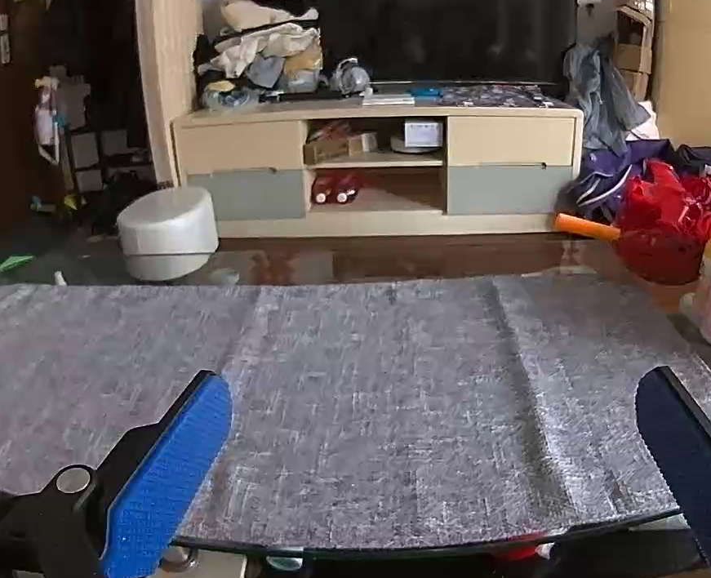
Given the spot at column 512, row 26 and the spot at column 147, row 318, return the one closer to the camera.
spot at column 147, row 318
Which one is more distant from the lens: the spot at column 175, row 467 or the spot at column 474, row 571?
spot at column 474, row 571
What's the distance from my viewpoint to the spot at column 440, row 498 in centimeters? Round it. Leave out the unit.
36
The spot at column 580, row 501 closer than the spot at column 650, row 234?
Yes
How much is the distance from the spot at column 512, row 26 to the spot at column 474, row 571 in centimeters? Round it. Leave out the unit.
199
